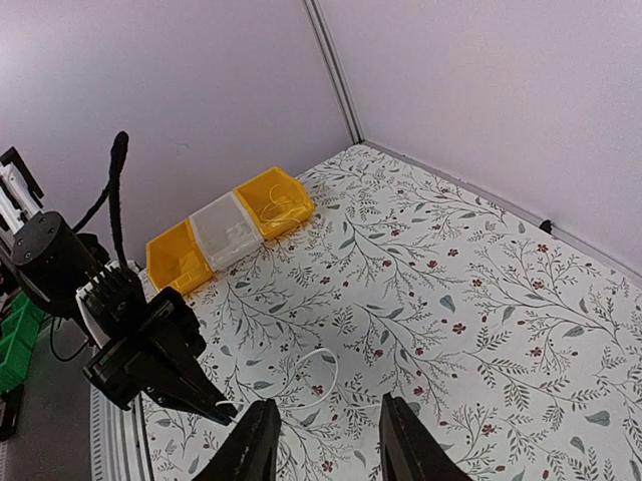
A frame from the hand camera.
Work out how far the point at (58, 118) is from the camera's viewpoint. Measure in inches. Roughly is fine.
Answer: 24
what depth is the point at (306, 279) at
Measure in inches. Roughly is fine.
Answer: 23
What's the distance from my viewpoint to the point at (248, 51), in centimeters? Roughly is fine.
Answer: 75
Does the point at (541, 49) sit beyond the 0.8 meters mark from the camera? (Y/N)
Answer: N
